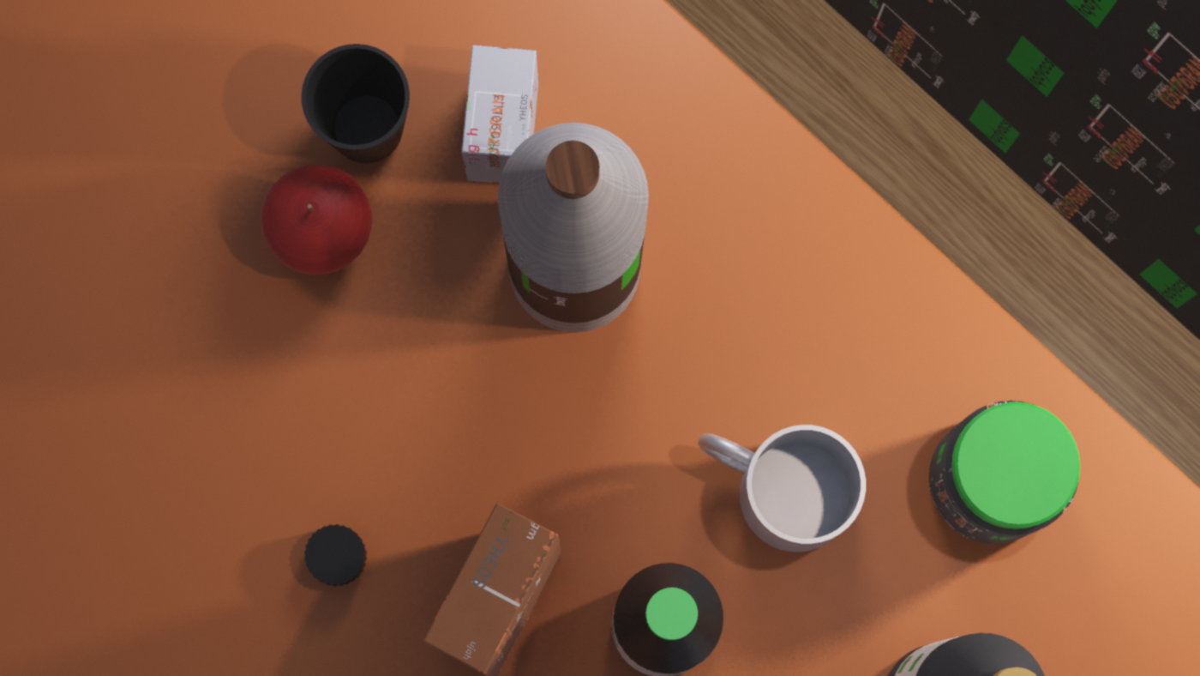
How far off is the mug seen at column 795, row 485 from the cap seen at column 335, row 555? -> 0.31 m
Based on this photo, what's the distance between the box seen at column 498, row 109 and the point at column 489, row 51? -> 0.04 m
what depth is the cap seen at column 335, row 555 at -> 1.66 m
In this picture, how far from the camera is the box seen at column 498, row 109? -> 1.64 m
Determine the distance from the point at column 798, row 441 to the point at column 273, row 189. -> 0.38 m
